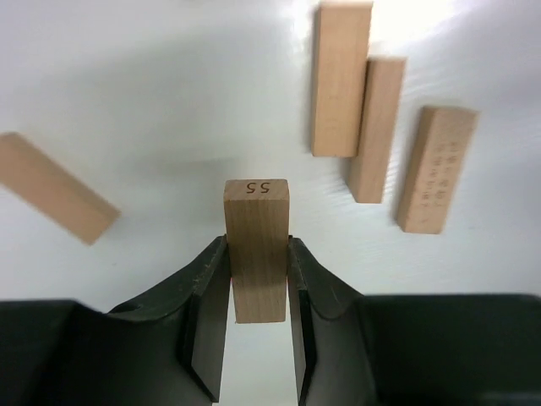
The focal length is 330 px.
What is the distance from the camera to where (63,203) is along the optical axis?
0.195 m

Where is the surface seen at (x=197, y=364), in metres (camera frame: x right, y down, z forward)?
(-0.019, 0.040, 0.082)

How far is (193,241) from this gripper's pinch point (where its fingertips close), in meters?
0.083

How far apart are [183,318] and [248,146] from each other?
0.442 ft

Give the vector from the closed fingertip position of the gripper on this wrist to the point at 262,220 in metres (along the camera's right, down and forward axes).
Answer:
(0.003, -0.012, -0.026)

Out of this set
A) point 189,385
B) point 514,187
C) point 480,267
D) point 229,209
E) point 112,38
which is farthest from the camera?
point 480,267

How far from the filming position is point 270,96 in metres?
0.181

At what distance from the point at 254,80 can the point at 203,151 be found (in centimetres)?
5.0

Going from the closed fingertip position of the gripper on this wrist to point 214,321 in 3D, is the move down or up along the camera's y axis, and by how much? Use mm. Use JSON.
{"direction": "down", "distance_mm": 19}

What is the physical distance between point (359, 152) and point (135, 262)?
6.39 inches

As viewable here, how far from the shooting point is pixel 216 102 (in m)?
0.182

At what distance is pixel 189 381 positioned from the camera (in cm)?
7.5

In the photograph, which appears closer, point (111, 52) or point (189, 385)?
point (189, 385)

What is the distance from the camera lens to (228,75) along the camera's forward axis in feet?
0.579

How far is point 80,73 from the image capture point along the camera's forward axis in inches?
6.89

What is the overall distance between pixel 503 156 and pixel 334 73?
11.9 cm

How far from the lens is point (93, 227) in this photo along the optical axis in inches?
7.87

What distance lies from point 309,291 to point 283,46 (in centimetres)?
13.5

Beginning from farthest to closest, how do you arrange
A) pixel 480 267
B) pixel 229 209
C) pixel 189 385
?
pixel 480 267 > pixel 229 209 > pixel 189 385

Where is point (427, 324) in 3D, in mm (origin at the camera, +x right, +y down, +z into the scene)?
(15, 12, 32)

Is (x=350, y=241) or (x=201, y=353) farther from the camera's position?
(x=350, y=241)

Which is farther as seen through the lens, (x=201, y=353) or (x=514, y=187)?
(x=514, y=187)

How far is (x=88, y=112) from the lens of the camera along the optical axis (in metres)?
0.184

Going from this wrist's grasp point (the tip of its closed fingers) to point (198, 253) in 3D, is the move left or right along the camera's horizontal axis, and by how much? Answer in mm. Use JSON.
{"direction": "left", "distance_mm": 44}

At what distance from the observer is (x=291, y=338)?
9.97 inches

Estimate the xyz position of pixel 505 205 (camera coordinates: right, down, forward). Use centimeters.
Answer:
(14.7, 0.1, 20.9)

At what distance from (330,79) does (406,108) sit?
0.170ft
